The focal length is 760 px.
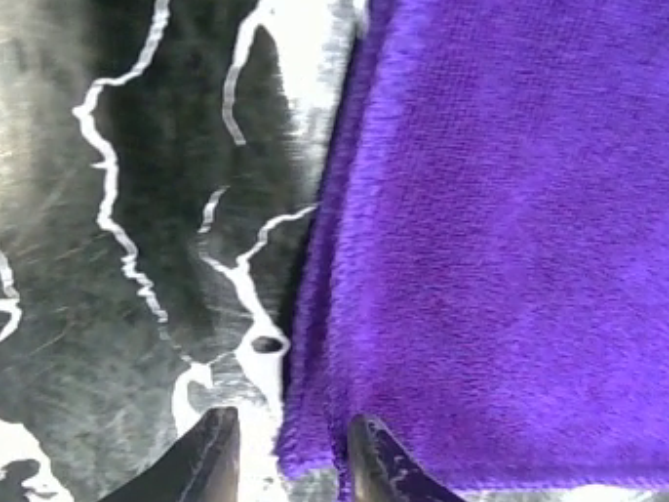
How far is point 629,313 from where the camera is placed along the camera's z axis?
16.3 cm

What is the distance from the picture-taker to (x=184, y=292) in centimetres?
14.8

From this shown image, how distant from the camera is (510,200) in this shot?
0.145 m

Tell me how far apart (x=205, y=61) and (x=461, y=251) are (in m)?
0.059

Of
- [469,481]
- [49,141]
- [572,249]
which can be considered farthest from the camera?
[469,481]

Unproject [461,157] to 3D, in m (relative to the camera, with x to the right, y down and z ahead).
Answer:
(0.022, -0.016, 0.139)

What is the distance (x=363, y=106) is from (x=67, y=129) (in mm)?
50

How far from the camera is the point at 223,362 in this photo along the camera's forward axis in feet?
0.521

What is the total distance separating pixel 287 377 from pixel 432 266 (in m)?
0.042

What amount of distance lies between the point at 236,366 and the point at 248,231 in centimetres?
3.2

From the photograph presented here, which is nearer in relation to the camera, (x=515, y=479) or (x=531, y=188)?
(x=531, y=188)

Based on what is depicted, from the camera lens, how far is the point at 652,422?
0.182 metres

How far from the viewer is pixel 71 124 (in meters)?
0.127

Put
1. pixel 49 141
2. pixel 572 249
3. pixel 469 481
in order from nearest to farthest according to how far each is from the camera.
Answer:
1. pixel 49 141
2. pixel 572 249
3. pixel 469 481

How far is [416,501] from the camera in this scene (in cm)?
9.5

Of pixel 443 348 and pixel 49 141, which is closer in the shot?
pixel 49 141

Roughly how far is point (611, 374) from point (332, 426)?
0.064m

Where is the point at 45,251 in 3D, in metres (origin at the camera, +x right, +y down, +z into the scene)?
(-0.053, 0.000, 0.137)

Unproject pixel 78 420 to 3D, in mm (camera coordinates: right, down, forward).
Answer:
(-55, 36, 158)

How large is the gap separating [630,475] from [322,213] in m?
0.110

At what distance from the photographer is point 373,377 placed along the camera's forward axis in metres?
0.157

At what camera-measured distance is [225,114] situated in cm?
13.3
